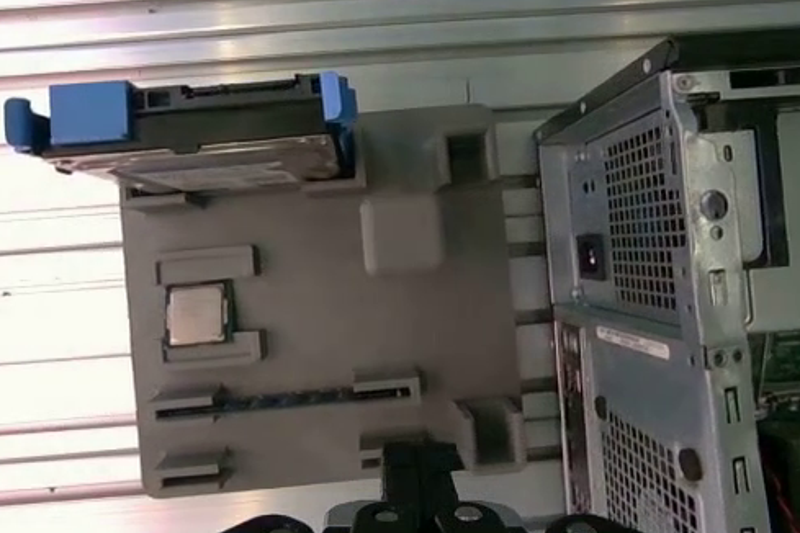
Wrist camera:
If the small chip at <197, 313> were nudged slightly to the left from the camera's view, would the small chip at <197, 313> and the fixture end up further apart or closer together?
further apart
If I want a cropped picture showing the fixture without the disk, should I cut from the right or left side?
left
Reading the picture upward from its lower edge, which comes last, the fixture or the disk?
the disk
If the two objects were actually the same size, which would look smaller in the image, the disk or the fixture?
the fixture
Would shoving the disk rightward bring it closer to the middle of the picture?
yes
